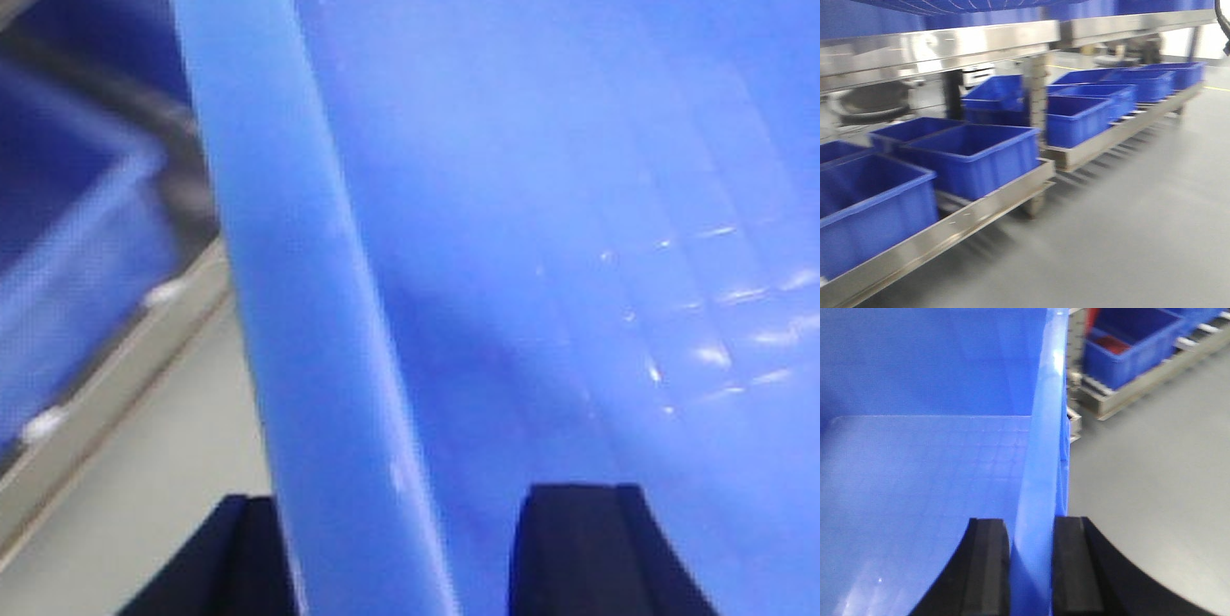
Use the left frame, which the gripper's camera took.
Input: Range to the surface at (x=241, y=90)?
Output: 11.1 cm
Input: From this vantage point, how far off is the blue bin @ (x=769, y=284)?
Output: 28.8 cm
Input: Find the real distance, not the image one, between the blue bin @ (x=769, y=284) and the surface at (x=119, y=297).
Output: 69.0 cm
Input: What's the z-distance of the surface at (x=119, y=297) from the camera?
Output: 88.3 cm
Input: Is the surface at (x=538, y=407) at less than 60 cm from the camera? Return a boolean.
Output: true
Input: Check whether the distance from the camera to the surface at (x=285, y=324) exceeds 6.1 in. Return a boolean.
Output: false
